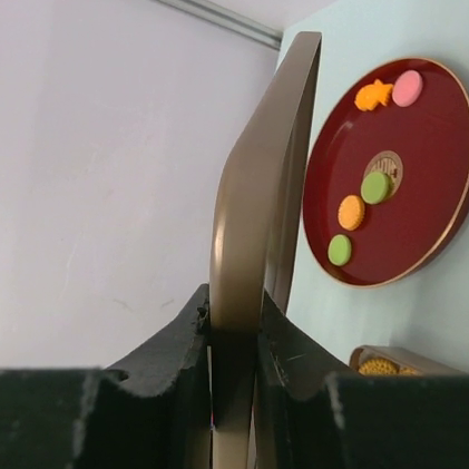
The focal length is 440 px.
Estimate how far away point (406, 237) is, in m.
0.521
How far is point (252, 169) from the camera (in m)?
0.092
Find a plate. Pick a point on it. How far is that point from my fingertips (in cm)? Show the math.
Where the fingertips would meet: pixel (233, 288), depth ≈ 14.9 cm
Plate: pixel (426, 144), depth ≈ 51.9 cm
Ahead = object depth − fingertip depth = 51.9 − 14.9 = 37.0 cm
Right of the fingertips ≈ 22.8 cm
Down from the fingertips ≈ -13.0 cm
Straight-line distance = √(ahead² + right² + down²) = √(37.0² + 22.8² + (-13.0)²) = 45.4 cm
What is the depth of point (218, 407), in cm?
11.1
